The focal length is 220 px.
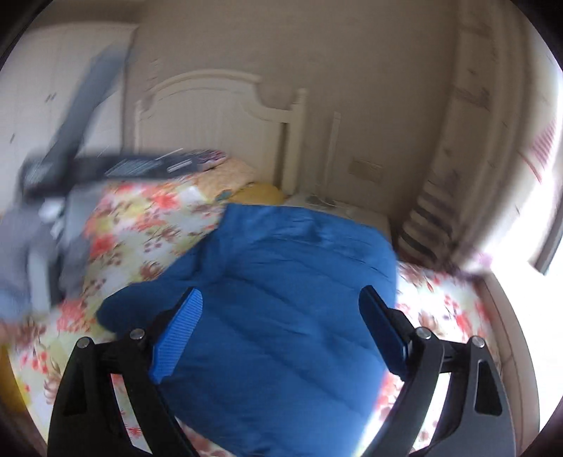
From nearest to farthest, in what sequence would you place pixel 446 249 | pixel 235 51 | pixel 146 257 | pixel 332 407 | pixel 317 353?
1. pixel 332 407
2. pixel 317 353
3. pixel 146 257
4. pixel 446 249
5. pixel 235 51

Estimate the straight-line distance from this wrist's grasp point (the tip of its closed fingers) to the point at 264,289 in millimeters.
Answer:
56

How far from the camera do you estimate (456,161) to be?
560 millimetres

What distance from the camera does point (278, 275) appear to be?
0.651 ft

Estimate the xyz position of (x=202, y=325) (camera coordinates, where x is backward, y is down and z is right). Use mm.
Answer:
(-145, 71, -59)

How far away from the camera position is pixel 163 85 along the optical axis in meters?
1.159

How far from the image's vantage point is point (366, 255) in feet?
0.844

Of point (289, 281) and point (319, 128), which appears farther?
point (319, 128)

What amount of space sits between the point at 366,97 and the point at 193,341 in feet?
3.680

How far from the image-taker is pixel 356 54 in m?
0.755

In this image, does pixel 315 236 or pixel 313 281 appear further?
pixel 315 236

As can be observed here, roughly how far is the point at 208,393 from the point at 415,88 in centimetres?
121.2

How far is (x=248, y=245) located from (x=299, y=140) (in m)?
0.937

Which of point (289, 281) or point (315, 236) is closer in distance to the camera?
point (289, 281)

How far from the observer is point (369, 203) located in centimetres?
106.4

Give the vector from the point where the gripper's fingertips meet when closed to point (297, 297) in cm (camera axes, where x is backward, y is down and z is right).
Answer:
(-4.8, 1.9, 1.3)

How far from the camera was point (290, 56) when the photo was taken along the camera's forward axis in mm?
875

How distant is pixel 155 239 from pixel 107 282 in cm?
14.6

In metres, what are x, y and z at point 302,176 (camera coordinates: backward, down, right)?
(-1.145, -0.298, 0.114)

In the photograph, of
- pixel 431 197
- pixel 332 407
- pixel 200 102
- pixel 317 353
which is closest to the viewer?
pixel 332 407

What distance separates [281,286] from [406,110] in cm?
105.5

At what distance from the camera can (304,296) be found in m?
0.180

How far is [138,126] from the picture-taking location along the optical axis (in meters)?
1.428

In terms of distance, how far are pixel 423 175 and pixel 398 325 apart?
109.4 cm

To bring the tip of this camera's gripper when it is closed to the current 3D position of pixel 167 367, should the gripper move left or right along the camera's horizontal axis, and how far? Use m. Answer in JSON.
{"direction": "left", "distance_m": 0.046}

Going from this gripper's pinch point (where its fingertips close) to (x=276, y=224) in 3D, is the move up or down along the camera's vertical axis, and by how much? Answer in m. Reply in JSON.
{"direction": "up", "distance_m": 0.046}

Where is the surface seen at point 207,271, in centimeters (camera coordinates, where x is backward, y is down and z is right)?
(-20.5, 3.9, -7.2)
